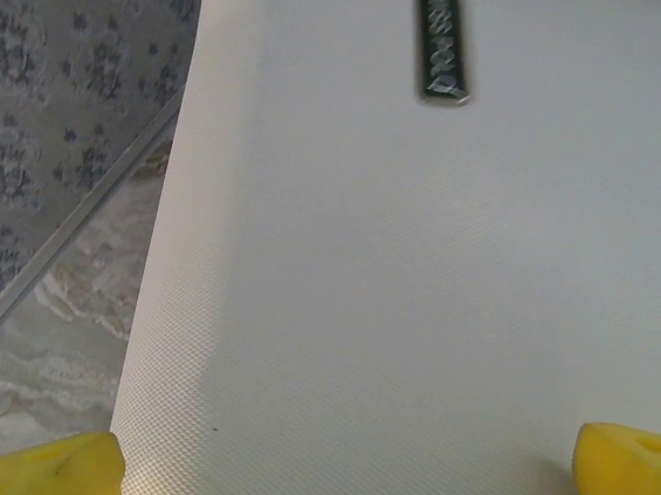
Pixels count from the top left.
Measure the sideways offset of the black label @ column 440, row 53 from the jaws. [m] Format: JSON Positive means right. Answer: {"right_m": 0.033}
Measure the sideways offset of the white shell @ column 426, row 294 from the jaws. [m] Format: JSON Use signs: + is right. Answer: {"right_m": 0.021}
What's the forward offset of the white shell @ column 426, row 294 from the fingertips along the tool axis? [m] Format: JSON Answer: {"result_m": 0.039}
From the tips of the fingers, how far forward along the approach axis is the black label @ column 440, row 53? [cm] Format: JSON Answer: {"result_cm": 10.8}
